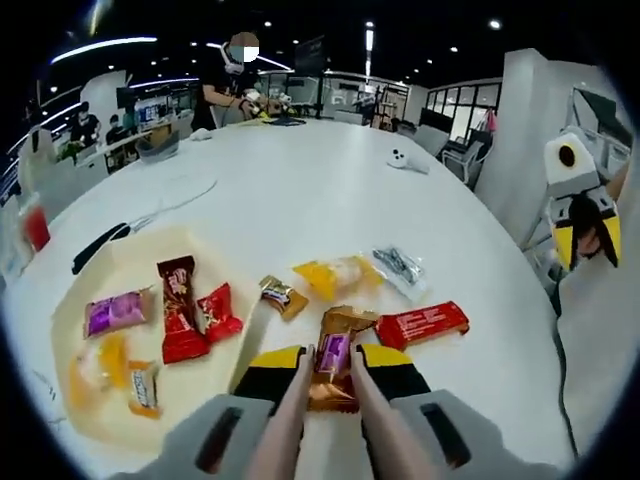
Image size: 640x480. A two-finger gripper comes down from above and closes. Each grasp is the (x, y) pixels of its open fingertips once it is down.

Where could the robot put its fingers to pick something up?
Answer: [[326, 257], [368, 308]]

